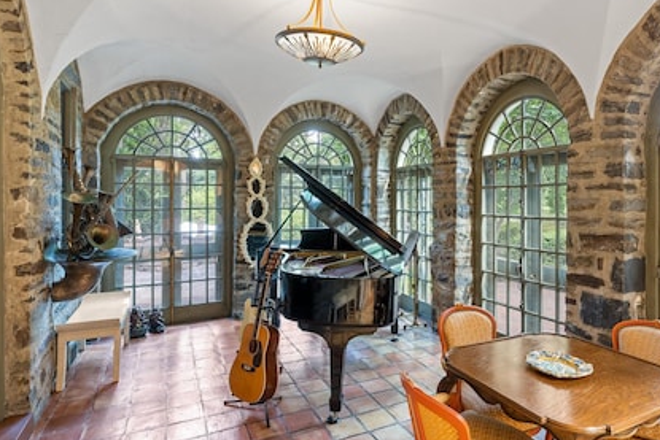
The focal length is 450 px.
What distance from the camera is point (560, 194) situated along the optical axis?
11.6 feet

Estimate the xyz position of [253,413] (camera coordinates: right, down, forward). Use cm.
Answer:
(-50, 135, 334)

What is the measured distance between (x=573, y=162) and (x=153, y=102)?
4559mm

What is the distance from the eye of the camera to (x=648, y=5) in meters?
2.49

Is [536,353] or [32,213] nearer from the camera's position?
[536,353]

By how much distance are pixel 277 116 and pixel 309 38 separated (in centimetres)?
316

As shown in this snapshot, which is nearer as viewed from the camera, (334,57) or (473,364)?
(473,364)

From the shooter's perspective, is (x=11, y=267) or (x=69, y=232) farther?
(x=69, y=232)

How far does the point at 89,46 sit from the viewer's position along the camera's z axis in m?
3.65

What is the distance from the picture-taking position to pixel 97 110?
5.26 m

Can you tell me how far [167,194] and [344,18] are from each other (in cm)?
333

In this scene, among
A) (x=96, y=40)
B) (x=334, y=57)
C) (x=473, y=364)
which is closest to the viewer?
(x=473, y=364)

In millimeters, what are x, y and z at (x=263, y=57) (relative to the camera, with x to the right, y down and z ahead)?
(-635, -1621, 4531)

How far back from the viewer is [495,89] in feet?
13.5

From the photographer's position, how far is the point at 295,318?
3298 millimetres

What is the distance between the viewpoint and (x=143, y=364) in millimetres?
4412

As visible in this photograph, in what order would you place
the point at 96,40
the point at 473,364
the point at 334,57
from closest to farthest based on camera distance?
the point at 473,364 < the point at 334,57 < the point at 96,40

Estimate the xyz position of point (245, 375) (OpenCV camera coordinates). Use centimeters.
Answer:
(-56, 109, 334)

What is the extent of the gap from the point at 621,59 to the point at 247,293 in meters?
4.73

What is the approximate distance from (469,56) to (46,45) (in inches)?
129

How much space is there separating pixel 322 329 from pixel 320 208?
0.94 metres

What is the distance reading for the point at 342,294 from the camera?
10.3 ft

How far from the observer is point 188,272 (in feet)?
19.3
